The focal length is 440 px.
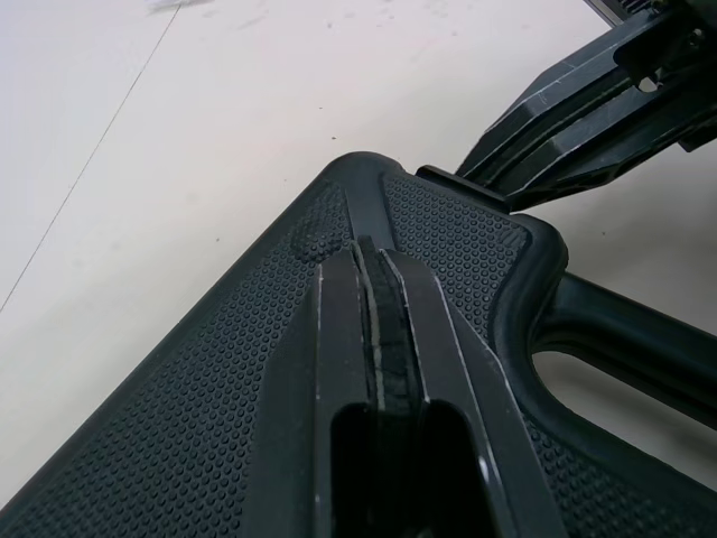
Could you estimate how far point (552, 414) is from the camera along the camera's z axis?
0.082m

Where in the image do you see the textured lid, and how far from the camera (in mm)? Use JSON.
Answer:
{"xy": [223, 425], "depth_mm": 86}

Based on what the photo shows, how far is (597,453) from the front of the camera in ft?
0.256

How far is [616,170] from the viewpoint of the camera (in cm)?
11.5

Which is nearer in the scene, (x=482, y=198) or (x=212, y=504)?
(x=212, y=504)

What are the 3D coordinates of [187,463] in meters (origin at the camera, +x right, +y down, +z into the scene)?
(-0.034, 0.038, 0.087)

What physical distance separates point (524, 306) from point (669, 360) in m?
0.034

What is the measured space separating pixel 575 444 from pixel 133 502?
0.273ft

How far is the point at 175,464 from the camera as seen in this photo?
87 millimetres

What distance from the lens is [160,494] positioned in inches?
3.27

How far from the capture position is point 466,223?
0.363 feet

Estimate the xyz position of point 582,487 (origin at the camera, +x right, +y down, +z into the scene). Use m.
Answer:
(0.037, 0.036, 0.073)

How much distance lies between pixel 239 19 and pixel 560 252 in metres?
0.271

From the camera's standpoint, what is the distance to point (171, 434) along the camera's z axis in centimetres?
9.3

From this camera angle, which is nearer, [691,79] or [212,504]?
[212,504]

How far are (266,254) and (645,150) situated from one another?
0.101 meters

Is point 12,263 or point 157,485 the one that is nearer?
point 157,485

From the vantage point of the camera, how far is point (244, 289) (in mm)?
109
